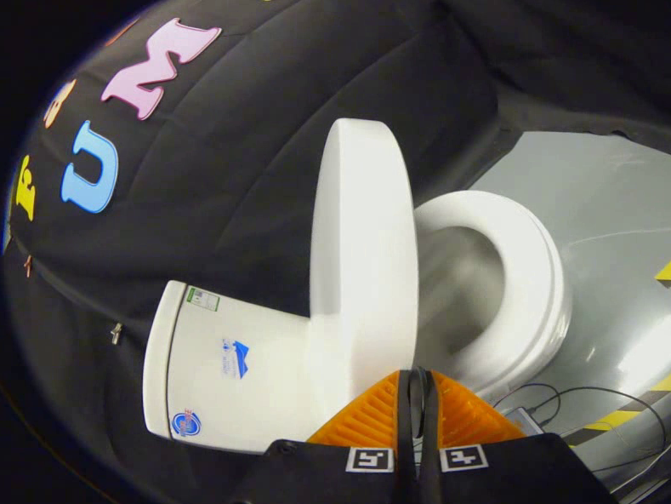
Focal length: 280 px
> If I'm looking through this camera, how far away is the tank at [227, 365] (centimeters)? Use a full sentence.
Relative to the camera, the tank at [227, 365] sits at a depth of 38.4 cm.
> How far into the scene is the spot at pixel [241, 429], counting from the camera (centimeters)? Use a full sentence.
The range from the camera to the spot at pixel [241, 429] is 30.2 cm.
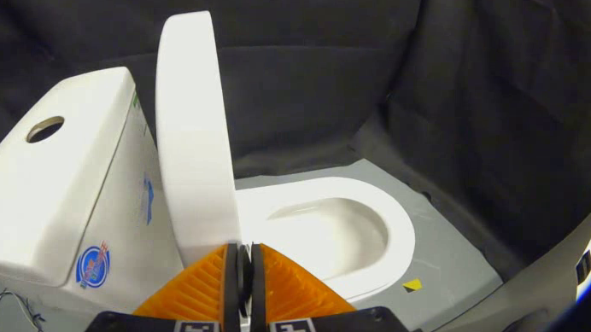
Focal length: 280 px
> If I'm looking through this camera, how far away is the toilet lid at [193, 132] (centimeters)? Use a full sentence.
Relative to the camera, the toilet lid at [193, 132] sits at a depth of 12.4 cm.
> How far into the scene is the cistern at [49, 176], counting from the camera (centimeters)? Use a full sentence.
The range from the camera to the cistern at [49, 176] is 14.2 cm.
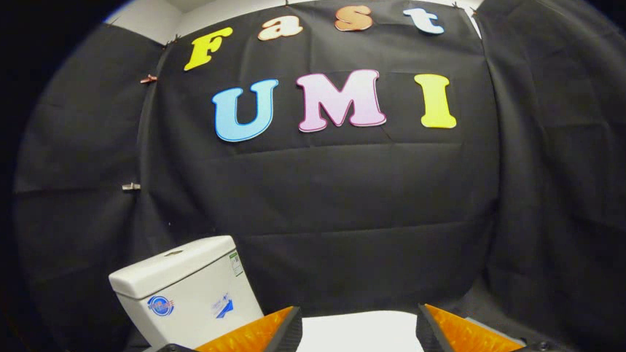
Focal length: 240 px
> If I'm looking through this camera, how far away is the spot at pixel [268, 191] (centimeters)? Use a full sentence.
Relative to the camera, the spot at pixel [268, 191] sits at a depth of 93.7 cm.
> How far into the scene is the spot at pixel [535, 152], counting from the camera (centimeters)? Use a full sentence.
The range from the camera to the spot at pixel [535, 152] is 62.6 cm.
